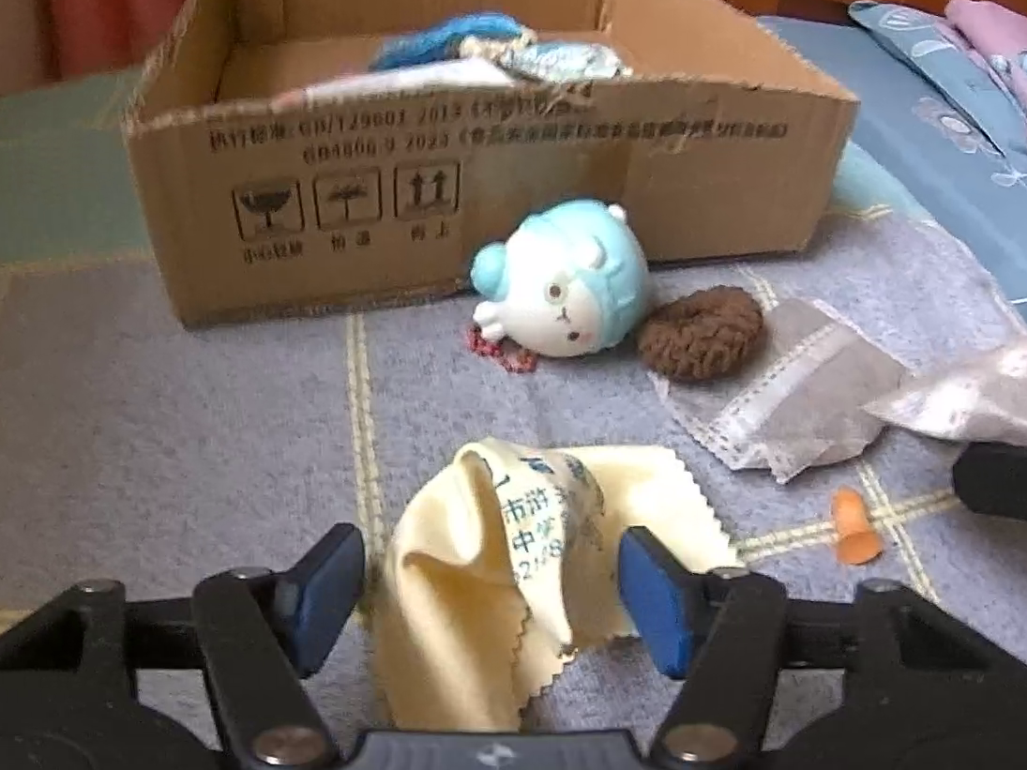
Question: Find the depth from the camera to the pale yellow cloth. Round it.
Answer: 13 cm

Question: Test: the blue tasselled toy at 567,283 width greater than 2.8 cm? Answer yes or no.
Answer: Yes

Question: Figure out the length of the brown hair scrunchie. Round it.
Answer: 4 cm

